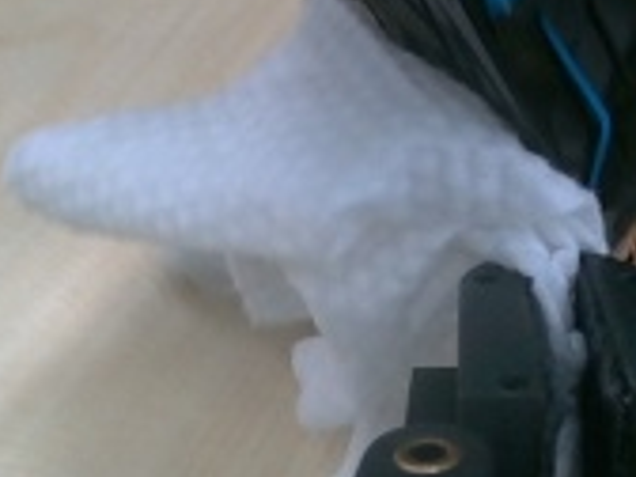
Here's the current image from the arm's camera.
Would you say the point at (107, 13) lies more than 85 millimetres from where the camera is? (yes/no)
Yes.
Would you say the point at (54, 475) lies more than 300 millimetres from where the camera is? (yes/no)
No.
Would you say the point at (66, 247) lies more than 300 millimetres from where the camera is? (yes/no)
No.
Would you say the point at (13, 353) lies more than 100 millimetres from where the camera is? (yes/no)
Yes.
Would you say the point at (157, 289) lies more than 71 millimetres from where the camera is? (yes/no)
Yes.
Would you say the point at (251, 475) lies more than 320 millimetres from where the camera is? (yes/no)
No.
